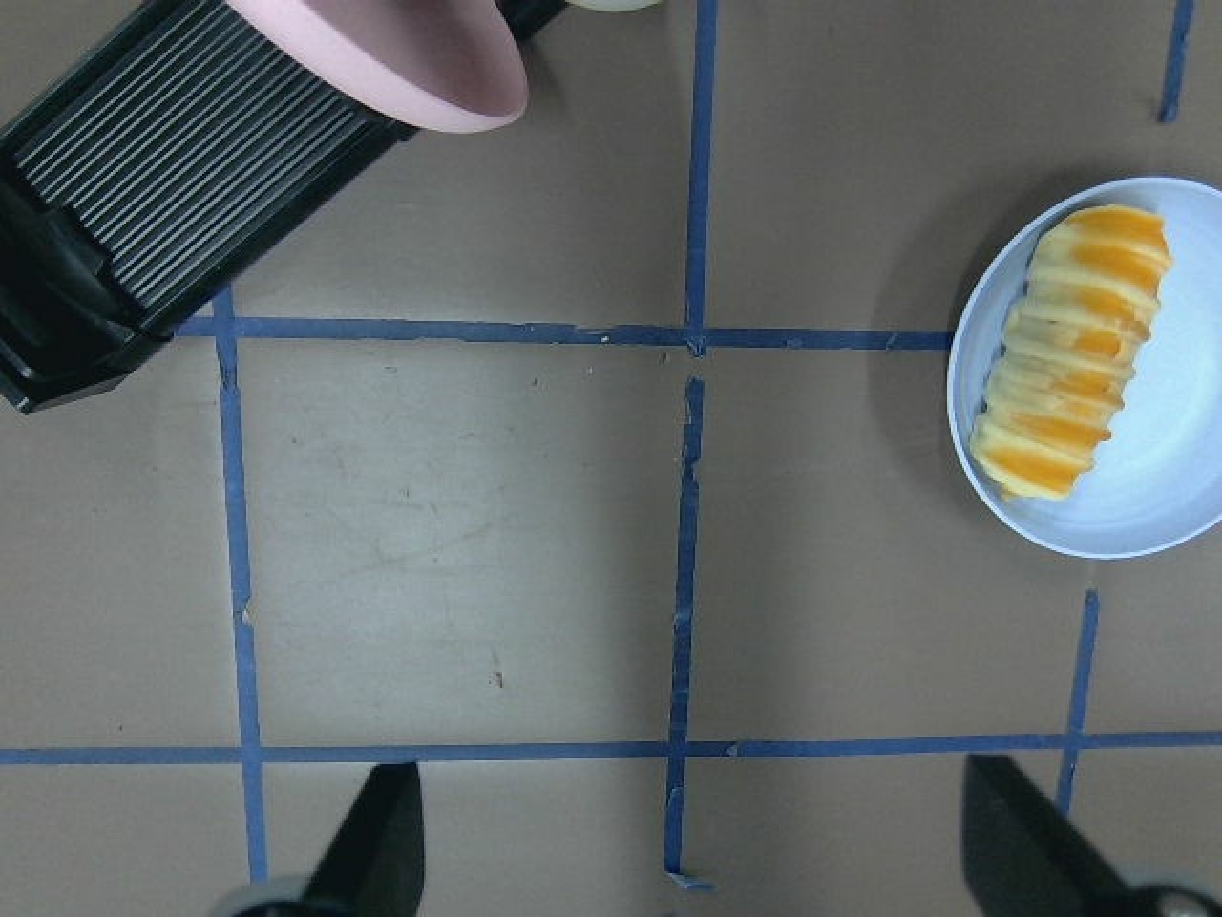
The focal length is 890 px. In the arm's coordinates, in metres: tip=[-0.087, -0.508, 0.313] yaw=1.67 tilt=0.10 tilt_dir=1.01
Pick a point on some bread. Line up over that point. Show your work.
Bread: pixel (1075, 335)
Going straight down, the gripper lands at: (595, 465)
Error right in the image ≈ 0.236 m
Error up in the image ≈ 0.064 m
Image right, in the arm's axes = (cos(yaw), sin(yaw)) = (cos(1.67), sin(1.67)) = (-0.099, 0.995)
Image up, in the arm's axes = (-sin(yaw), cos(yaw)) = (-0.995, -0.099)
Move = error right · image right + error up · image up = 0.236 · (-0.099, 0.995) + 0.064 · (-0.995, -0.099) = (-0.087, 0.228) m
New position = tip + move = (-0.087, -0.508) + (-0.087, 0.228) = (-0.174, -0.280) m
Length of the move = √((-0.087)² + 0.228²) = 0.244 m
Lined up already (within 0.02 m)? 0.244 ≥ 0.02, so no
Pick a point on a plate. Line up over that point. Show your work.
Plate: pixel (1152, 488)
Going straight down, the gripper lands at: (595, 465)
Error right in the image ≈ 0.314 m
Error up in the image ≈ -0.025 m
Image right, in the arm's axes = (cos(yaw), sin(yaw)) = (cos(1.67), sin(1.67)) = (-0.099, 0.995)
Image up, in the arm's axes = (-sin(yaw), cos(yaw)) = (-0.995, -0.099)
Move = error right · image right + error up · image up = 0.314 · (-0.099, 0.995) + (-0.025) · (-0.995, -0.099) = (-0.006, 0.315) m
New position = tip + move = (-0.087, -0.508) + (-0.006, 0.315) = (-0.093, -0.193) m
Length of the move = √((-0.006)² + 0.315²) = 0.315 m
Lined up already (within 0.02 m)? 0.315 ≥ 0.02, so no
